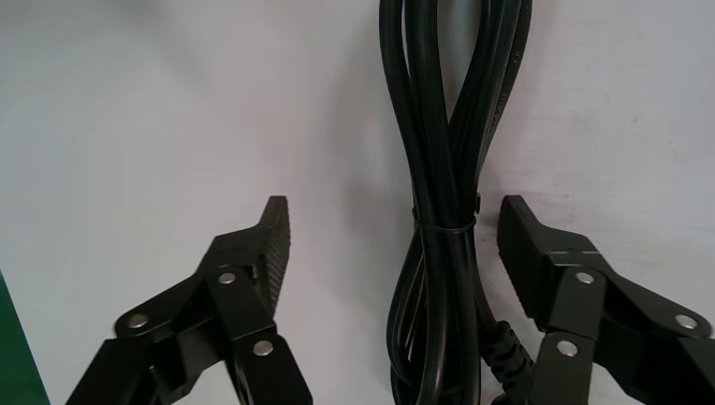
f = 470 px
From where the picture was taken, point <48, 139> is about 241 millimeters away.
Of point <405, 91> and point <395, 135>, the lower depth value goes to point <405, 91>.
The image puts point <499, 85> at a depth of 129 millimeters.
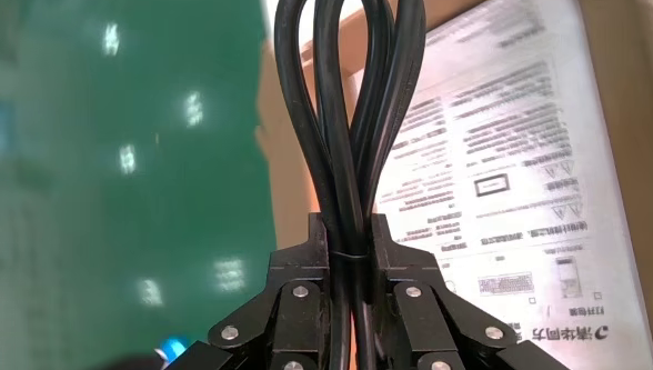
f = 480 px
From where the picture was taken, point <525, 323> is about 228 millimeters away.
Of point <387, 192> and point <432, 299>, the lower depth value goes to point <432, 299>.
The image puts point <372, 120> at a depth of 142 millimeters.
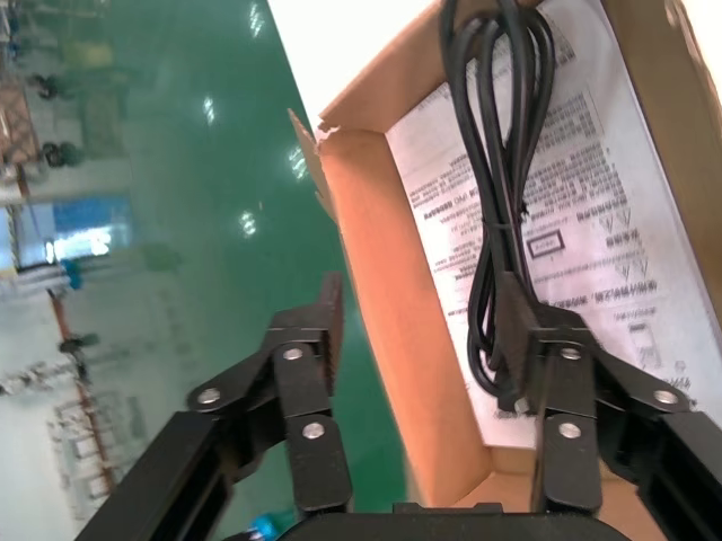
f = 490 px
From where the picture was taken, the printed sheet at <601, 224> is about 194 millimeters away.
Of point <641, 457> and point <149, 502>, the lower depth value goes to point <149, 502>.
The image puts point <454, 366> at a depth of 274 millimeters.
